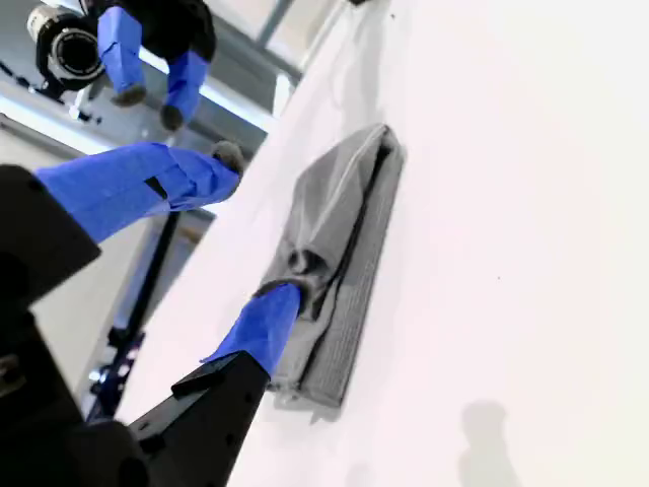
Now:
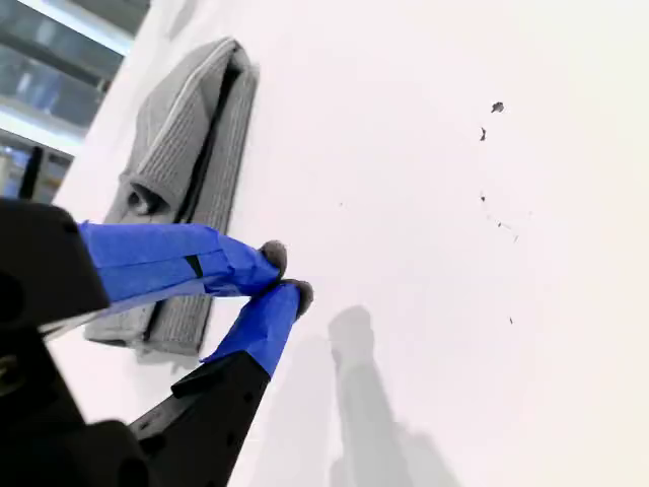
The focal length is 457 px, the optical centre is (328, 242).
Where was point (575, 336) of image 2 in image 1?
out of view
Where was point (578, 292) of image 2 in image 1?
out of view
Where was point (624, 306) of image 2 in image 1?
out of view
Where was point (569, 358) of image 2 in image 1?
out of view
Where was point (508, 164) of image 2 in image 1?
out of view
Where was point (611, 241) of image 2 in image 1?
out of view
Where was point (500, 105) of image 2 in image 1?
out of view
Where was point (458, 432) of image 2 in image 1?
out of view
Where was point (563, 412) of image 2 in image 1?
out of view
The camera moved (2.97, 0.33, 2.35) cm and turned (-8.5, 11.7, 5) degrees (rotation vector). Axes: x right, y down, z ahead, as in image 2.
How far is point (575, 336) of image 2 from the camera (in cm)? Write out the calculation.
Same point in image 1: out of view, so can't triangulate
Estimated depth ~ 9.9 cm
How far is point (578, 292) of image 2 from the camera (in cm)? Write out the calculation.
Same point in image 1: out of view, so can't triangulate
Estimated depth ~ 10.1 cm
